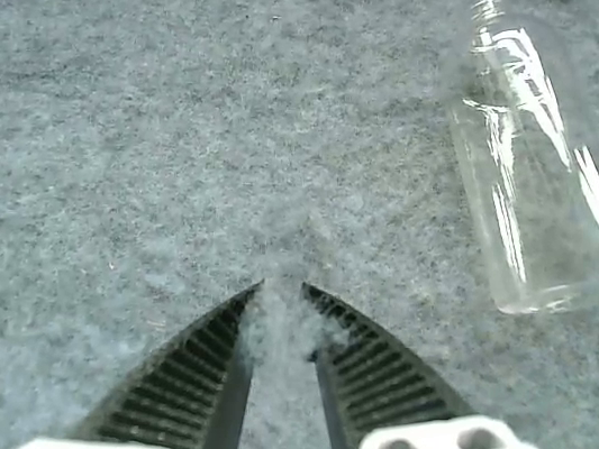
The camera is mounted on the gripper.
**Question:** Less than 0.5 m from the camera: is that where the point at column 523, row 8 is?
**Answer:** yes

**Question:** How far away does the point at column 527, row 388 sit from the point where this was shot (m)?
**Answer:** 0.156

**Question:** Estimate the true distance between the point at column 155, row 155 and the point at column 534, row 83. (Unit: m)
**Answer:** 0.132

